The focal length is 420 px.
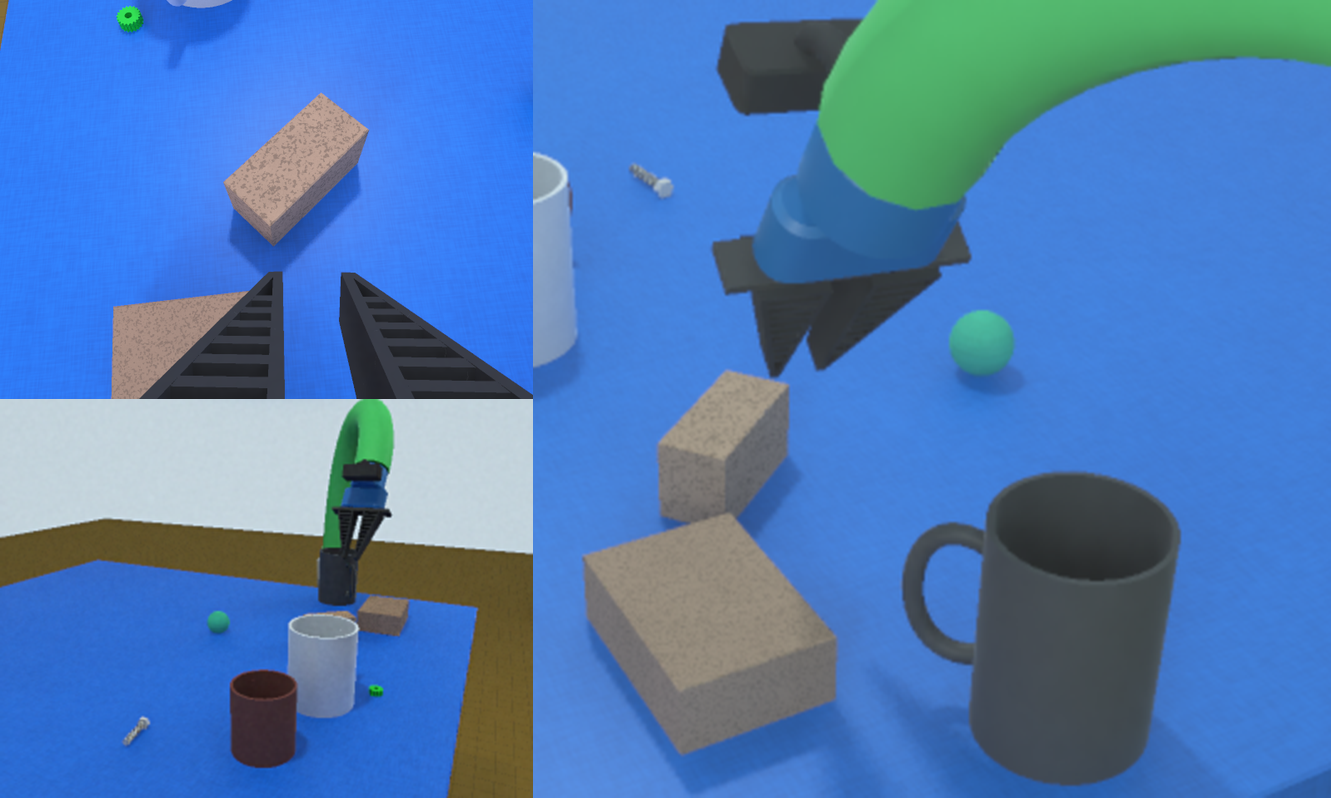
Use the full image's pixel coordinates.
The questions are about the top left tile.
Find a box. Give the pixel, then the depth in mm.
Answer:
(296,168), 238 mm

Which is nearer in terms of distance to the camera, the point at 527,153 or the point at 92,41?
the point at 527,153

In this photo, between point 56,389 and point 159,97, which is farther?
point 159,97

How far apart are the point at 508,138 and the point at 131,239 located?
263 mm

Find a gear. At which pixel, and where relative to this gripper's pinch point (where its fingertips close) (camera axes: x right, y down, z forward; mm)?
(130,19), offset (-122, -173, 199)

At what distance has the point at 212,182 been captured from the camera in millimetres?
288

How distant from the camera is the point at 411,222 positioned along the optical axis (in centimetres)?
27.1

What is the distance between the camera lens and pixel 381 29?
0.33 m

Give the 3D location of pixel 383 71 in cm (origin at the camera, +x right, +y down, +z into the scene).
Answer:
(8.7, -9.5, 31.2)

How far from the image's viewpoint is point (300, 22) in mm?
332

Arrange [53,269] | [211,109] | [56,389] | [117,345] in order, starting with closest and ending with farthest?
1. [117,345]
2. [56,389]
3. [53,269]
4. [211,109]

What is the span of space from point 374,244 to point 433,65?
0.480 ft

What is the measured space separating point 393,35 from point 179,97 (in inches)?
6.67

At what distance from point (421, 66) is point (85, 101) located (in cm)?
25.3

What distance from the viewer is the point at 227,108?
0.31m

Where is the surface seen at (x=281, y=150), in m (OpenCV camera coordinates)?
(0.008, -0.028, 0.242)

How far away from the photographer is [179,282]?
26.6 centimetres

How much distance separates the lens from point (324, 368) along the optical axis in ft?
0.80

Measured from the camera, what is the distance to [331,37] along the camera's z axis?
32.5 centimetres
